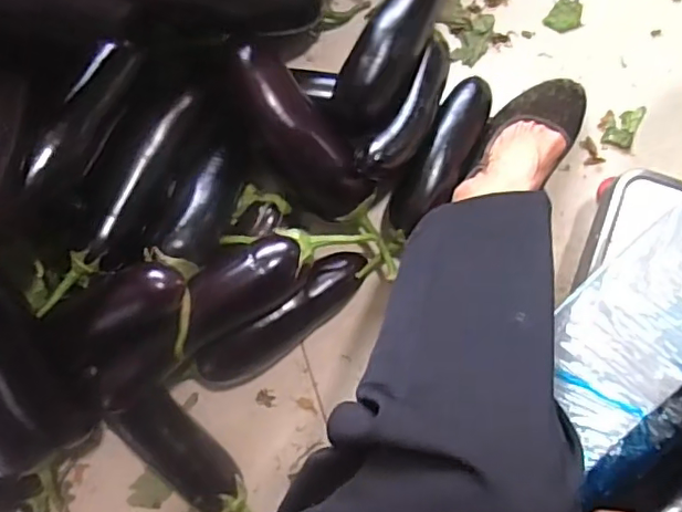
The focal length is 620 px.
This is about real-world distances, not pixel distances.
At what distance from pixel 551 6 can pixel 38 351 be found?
640 millimetres

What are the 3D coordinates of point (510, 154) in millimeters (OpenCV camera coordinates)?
(173, -104, 622)

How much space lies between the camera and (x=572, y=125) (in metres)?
0.648

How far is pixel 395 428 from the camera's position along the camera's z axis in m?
0.299

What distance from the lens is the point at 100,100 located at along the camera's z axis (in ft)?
1.782

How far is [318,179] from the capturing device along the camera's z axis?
0.620 meters

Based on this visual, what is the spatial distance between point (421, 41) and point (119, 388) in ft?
1.482

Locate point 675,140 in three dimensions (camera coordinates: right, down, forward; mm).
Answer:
(366, -126, 664)

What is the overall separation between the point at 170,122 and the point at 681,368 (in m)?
0.492

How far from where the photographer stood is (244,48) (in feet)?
1.932

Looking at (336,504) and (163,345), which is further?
(163,345)

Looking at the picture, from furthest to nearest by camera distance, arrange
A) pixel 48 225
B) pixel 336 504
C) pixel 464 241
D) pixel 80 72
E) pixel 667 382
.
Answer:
pixel 48 225, pixel 80 72, pixel 464 241, pixel 667 382, pixel 336 504

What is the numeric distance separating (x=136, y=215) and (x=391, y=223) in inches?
10.26

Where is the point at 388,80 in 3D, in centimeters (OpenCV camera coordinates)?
(4.7, -17.4, 59.7)

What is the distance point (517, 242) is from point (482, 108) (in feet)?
0.875

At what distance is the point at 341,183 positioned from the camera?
619 millimetres

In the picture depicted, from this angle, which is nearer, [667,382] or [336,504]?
[336,504]

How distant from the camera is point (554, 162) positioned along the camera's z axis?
634 mm

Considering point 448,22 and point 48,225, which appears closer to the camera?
point 48,225

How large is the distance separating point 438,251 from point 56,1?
34.5 centimetres

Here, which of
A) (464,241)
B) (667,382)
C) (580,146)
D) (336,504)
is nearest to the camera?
(336,504)

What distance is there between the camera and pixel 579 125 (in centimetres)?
66.4

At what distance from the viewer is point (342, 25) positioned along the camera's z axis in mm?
693
